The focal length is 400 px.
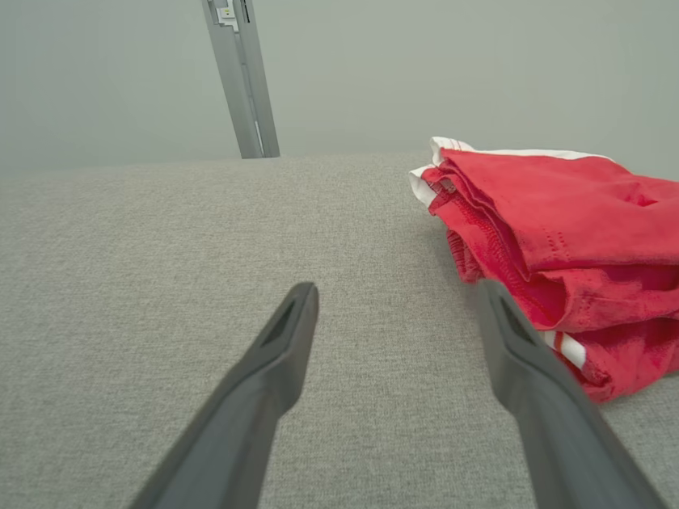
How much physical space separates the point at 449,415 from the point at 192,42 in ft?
2.33

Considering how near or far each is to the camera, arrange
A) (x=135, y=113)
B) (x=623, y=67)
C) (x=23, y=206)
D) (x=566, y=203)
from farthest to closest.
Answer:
1. (x=135, y=113)
2. (x=623, y=67)
3. (x=23, y=206)
4. (x=566, y=203)

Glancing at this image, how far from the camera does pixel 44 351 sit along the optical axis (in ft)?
0.76

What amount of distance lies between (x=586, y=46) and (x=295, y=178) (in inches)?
22.94

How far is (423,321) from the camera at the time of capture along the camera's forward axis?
22.4 centimetres

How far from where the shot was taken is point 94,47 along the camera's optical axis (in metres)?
0.69

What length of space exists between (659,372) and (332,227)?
0.22 metres

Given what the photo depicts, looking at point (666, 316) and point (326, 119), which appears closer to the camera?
point (666, 316)

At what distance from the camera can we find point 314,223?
314mm

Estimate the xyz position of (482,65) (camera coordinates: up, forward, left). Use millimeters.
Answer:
(324, 663, -244)

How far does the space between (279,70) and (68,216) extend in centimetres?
46.2

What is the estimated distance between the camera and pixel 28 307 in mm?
263

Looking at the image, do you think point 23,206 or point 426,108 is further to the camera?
point 426,108

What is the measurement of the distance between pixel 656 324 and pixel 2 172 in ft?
3.49

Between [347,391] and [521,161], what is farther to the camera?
[521,161]

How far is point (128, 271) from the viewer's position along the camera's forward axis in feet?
0.93

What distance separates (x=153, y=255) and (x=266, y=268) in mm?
86

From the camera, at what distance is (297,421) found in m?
0.18

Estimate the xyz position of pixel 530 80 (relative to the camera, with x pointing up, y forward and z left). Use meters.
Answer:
(0.305, 0.666, -0.333)

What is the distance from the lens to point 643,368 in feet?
0.56

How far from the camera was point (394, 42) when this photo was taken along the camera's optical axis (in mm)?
658

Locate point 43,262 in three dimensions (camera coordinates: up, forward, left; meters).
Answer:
(-0.006, 0.302, 0.210)

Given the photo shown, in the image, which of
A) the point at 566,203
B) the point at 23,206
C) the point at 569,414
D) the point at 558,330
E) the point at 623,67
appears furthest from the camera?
the point at 623,67
